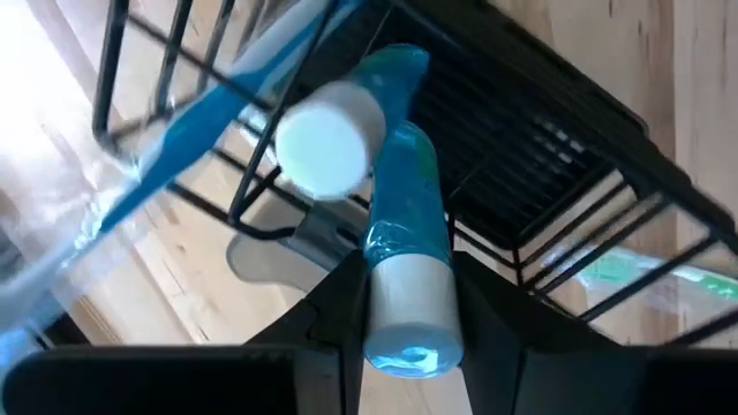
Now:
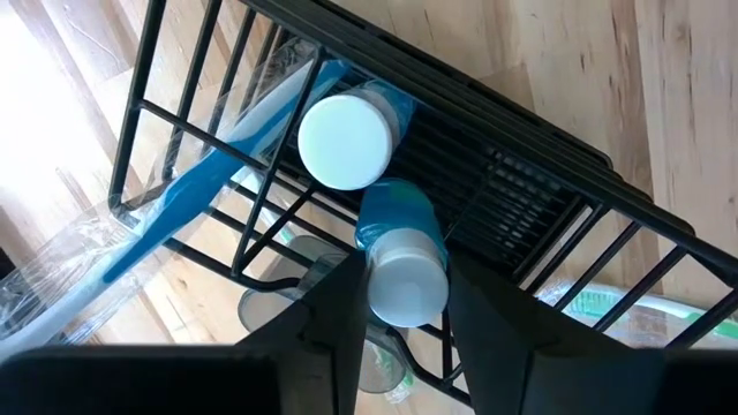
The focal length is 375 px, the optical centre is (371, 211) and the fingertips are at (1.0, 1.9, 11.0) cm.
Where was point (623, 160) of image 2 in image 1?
[646, 115]
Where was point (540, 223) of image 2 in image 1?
[555, 185]
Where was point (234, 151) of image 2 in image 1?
[238, 89]
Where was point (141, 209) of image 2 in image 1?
[136, 147]
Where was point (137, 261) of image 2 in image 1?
[137, 206]
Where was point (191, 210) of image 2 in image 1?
[195, 151]
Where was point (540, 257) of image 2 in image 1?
[550, 220]
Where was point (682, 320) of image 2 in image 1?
[696, 284]
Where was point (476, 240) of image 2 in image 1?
[485, 194]
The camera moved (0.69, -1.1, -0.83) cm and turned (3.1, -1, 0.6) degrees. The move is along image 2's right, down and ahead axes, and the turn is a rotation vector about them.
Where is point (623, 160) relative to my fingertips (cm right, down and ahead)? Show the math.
Match in image 1: (646, 115)
Lens distortion: small
Corrected for the turn = (646, 115) rotated by (-3.1, 1, -0.6) degrees = (652, 132)
Parallax in x = 652 - 623 = 29 px
Pixels from centre = 652 - 371 = 281 px
Depth = (focal length · move right - pixels from centre · move ahead) / parallax = (375 · 0.69 - 281 · (-0.83)) / 29 = (258.75 - (-233.23)) / 29 = 491.98 / 29 = 17.0 cm
Right of the camera ≈ 11.6 cm
Down from the camera ≈ -2.3 cm
From the fingertips = (right, down, depth) - fingertips = (11.6, -2.3, 17.0) - (1.0, 1.9, 11.0) = (10.6, -4.2, 6.0) cm
Would the fingertips close on that exact spot? no
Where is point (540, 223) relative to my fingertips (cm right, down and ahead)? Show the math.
Match in image 1: (555, 185)
Lens distortion: small
Corrected for the turn = (555, 185) rotated by (-3.1, 1, -0.6) degrees = (563, 203)
Parallax in x = 563 - 540 = 23 px
Pixels from centre = 563 - 371 = 192 px
Depth = (focal length · move right - pixels from centre · move ahead) / parallax = (375 · 0.69 - 192 · (-0.83)) / 23 = (258.75 - (-159.36)) / 23 = 418.11 / 23 = 18.2 cm
Right of the camera = (x - centre x) · depth / focal length = (540 - 371) · 18.2 / 375 = 8.2 cm
Down from the camera = (y - centre y) · depth / focal length = (223 - 211) · 18.2 / 375 = 0.6 cm
From the fingertips = (right, down, depth) - fingertips = (8.2, 0.6, 18.2) - (1.0, 1.9, 11.0) = (7.2, -1.3, 7.2) cm
Would the fingertips close on that exact spot? no
